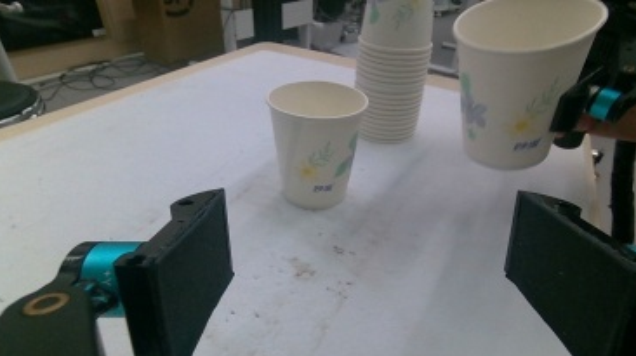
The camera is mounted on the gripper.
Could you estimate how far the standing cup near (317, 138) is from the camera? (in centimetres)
about 25 centimetres
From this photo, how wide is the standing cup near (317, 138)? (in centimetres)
about 6 centimetres
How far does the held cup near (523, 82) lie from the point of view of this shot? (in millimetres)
about 187 millimetres
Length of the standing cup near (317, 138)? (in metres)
about 0.10 metres
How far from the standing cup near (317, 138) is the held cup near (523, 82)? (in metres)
about 0.13 metres
